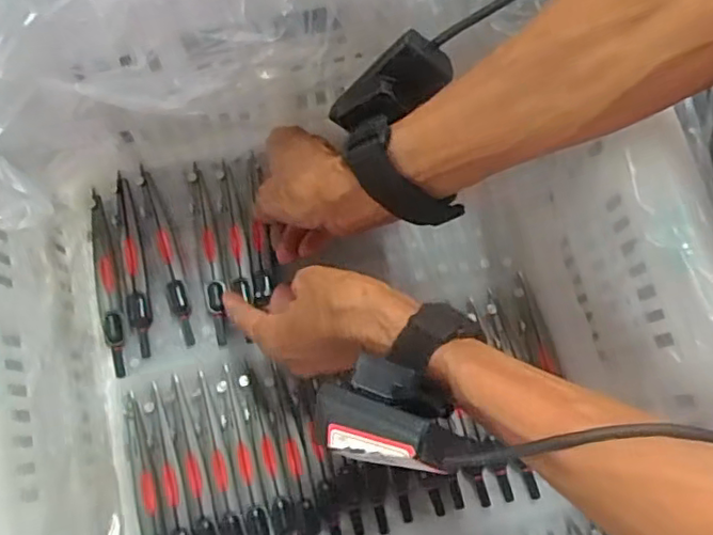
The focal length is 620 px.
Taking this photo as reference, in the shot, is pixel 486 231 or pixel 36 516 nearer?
pixel 36 516

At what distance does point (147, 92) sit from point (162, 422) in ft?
0.680

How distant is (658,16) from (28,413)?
0.317 meters

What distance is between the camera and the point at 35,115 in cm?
29.3

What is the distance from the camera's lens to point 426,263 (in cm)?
43.5

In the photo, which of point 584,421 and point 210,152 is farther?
point 210,152

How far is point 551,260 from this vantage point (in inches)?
16.19

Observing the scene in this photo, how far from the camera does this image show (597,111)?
25.1cm

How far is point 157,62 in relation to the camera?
303 mm

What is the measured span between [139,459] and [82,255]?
0.138 meters

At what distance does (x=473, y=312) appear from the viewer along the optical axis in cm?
43.0

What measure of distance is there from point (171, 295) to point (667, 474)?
31.5 centimetres

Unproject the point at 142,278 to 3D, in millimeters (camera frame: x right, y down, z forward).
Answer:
(-145, 7, 424)

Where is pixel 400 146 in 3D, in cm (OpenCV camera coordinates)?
(2.2, -5.9, 30.5)

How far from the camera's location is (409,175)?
0.311 m

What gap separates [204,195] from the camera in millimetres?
443

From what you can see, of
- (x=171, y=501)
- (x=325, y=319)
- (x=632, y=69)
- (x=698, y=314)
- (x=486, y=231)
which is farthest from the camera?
(x=486, y=231)

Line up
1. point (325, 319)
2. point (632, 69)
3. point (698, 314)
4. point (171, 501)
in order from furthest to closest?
point (171, 501), point (325, 319), point (698, 314), point (632, 69)

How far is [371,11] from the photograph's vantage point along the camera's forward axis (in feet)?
1.047

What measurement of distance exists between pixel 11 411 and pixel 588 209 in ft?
1.028

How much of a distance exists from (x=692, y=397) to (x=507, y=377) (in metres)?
0.103

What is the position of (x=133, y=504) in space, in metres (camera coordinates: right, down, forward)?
(-0.139, 0.148, 0.389)

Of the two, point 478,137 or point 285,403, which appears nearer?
point 478,137
